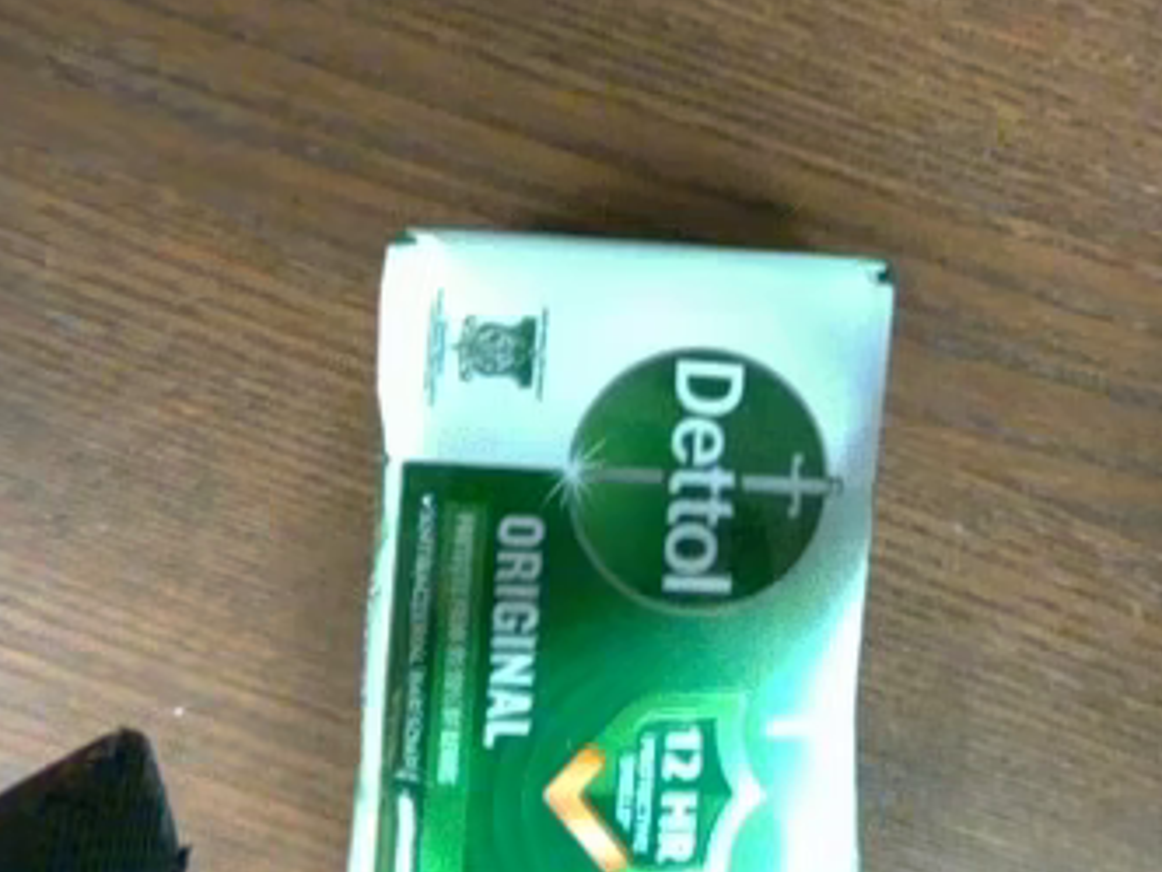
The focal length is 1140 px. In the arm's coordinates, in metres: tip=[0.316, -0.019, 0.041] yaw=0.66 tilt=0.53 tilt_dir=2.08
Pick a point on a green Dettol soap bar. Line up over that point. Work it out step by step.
Green Dettol soap bar: at (603, 828)
Going straight down, the gripper lands at: (691, 730)
Gap right in the picture ≈ -0.009 m
Gap up in the picture ≈ -0.010 m
Picture right, in the arm's axes = (cos(yaw), sin(yaw)) = (cos(0.66), sin(0.66)) = (0.790, 0.613)
Picture up, in the arm's axes = (-sin(yaw), cos(yaw)) = (-0.613, 0.790)
Move = gap right × picture right + gap up × picture up = -0.009 × (0.790, 0.613) + (-0.010) × (-0.613, 0.790) = (-0.001, -0.013) m
New position = tip + move = (0.316, -0.019) + (-0.001, -0.013) = (0.315, -0.032) m
Length of the move = √((-0.001)² + (-0.013)²) = 0.013 m
Lined up already (within 0.02 m)? 0.013 < 0.02, so yes
